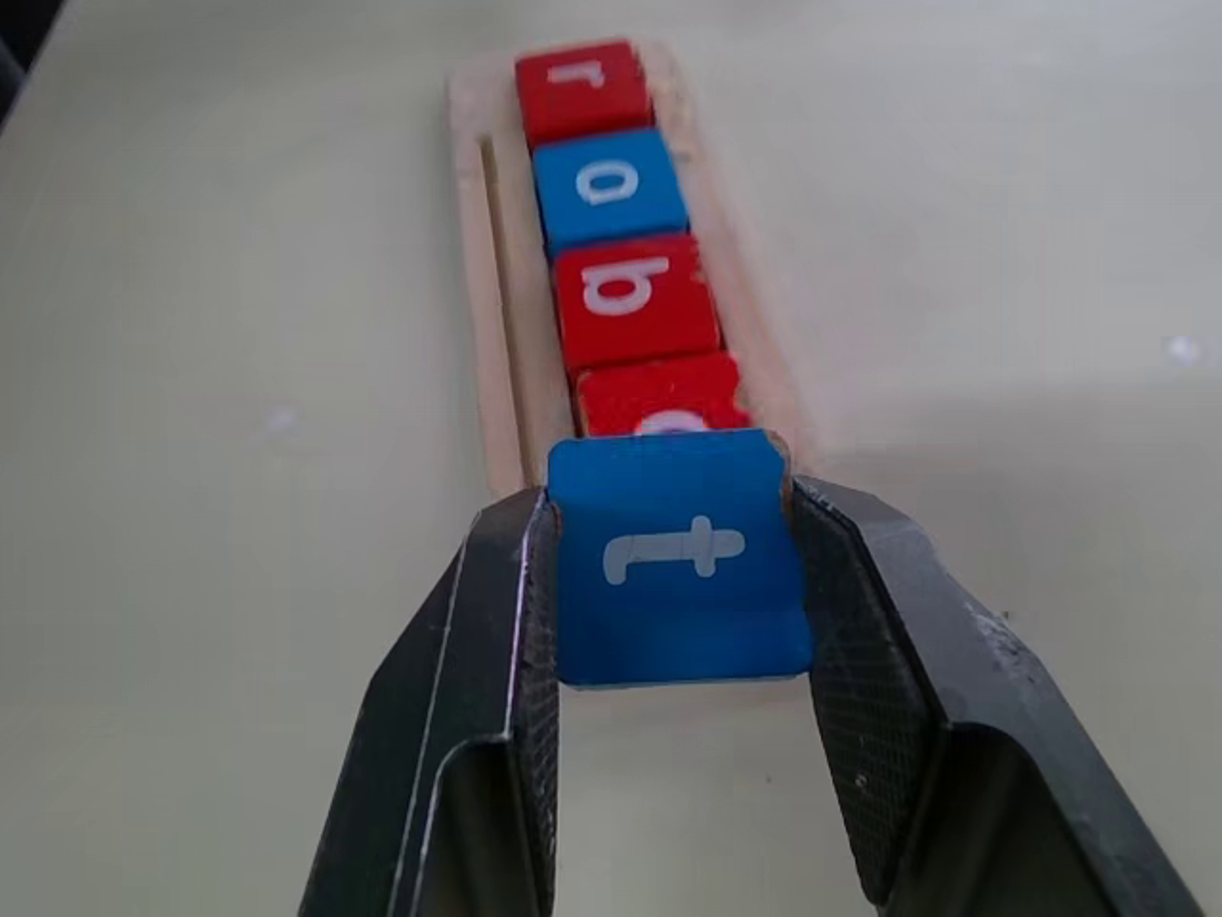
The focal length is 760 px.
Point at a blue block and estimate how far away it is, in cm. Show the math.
Position in the image: (608, 186)
Opposite edges: (541, 202), (674, 177)
Apparent span = √((674 − 541)² + (202 − 177)²) = 135 px
Physical span ≈ 2.9 cm
Distance = focal length × physical span ÷ apparent span = 760 × 2.9 ÷ 135 = 16.3 cm
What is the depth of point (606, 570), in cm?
9.7
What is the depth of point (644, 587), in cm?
9.5
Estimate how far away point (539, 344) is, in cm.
14.8
